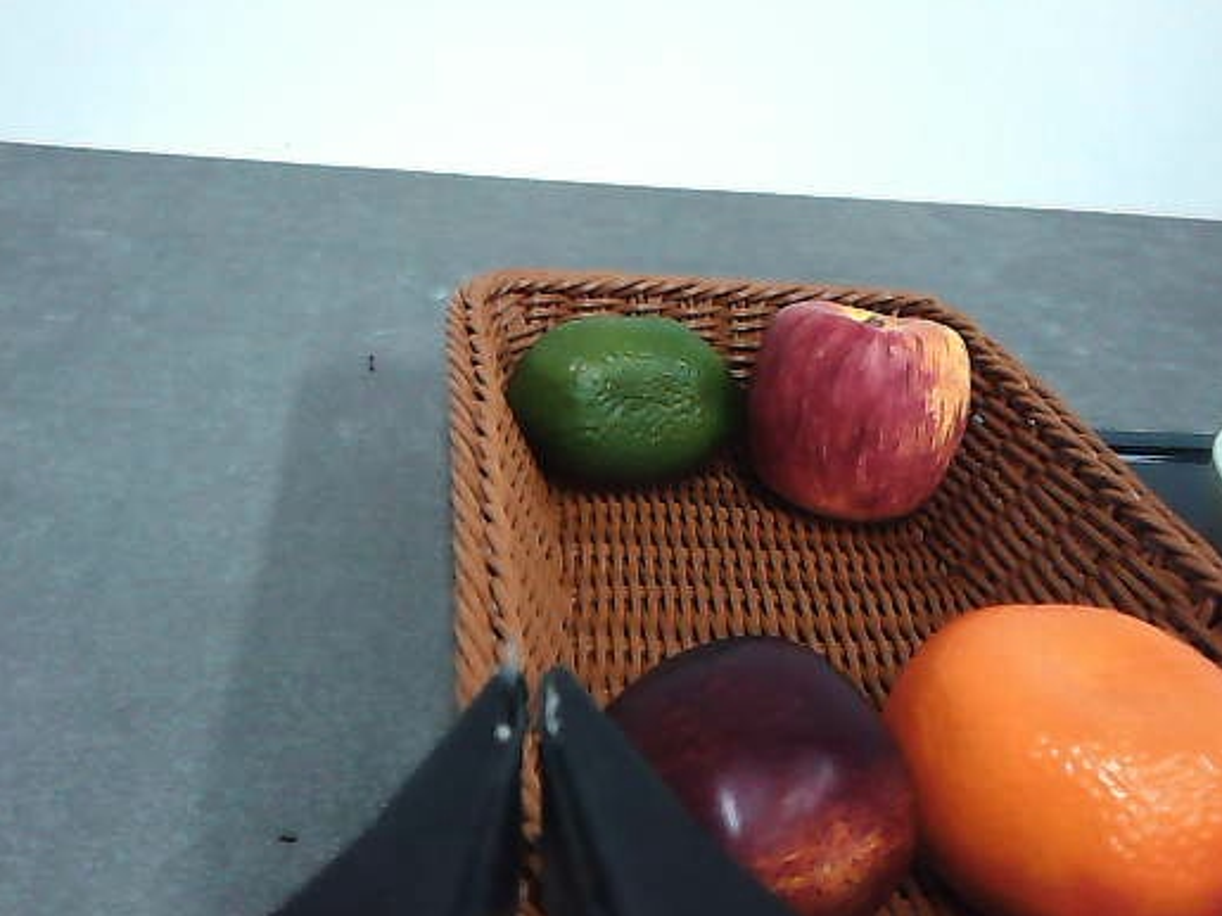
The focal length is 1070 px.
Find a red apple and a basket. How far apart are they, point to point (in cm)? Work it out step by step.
Red apple: pixel (860, 392), depth ≈ 33.6 cm
Basket: pixel (601, 582), depth ≈ 33.3 cm
Difference across the image ≈ 10.0 cm
Depth difference = 33.6 - 33.3 = 0.3 cm
Total distance = √(difference across the image² + depth difference²) = √(10.0² + 0.3²) = 10.0 cm
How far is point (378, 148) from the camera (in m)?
0.718
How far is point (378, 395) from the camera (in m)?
0.450
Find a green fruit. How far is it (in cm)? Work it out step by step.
Position in the image: (622, 399)
Edge pixels: (624, 316), (624, 482)
Span in pixels = 482 - 316 = 166 px
Actual span ≈ 5.7 cm
Depth = focal length · actual span / span in pixels = 1070 · 5.7 / 166 = 36.7 cm
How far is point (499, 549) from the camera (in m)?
0.254
